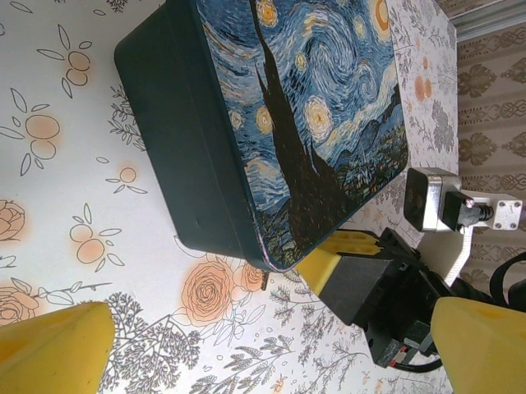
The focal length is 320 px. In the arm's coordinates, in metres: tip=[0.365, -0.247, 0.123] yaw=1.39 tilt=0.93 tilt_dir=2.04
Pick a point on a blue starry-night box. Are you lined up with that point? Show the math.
Blue starry-night box: at (265, 103)
Going straight down, the gripper lands at: (123, 272)
Gap right in the picture ~ 0.028 m
Gap up in the picture ~ 0.076 m
Picture right, in the arm's axes = (cos(yaw), sin(yaw)) = (cos(1.39), sin(1.39)) = (0.180, 0.984)
Picture up, in the arm's axes = (-sin(yaw), cos(yaw)) = (-0.984, 0.180)
Move = gap right * picture right + gap up * picture up = 0.028 * (0.180, 0.984) + 0.076 * (-0.984, 0.180) = (-0.070, 0.041) m
Target = tip + move = (0.365, -0.247) + (-0.070, 0.041) = (0.295, -0.206) m
Length of the move = sqrt((-0.070)**2 + 0.041**2) = 0.081 m
Lined up (within 0.02 m)? 0.081 >= 0.02, so no
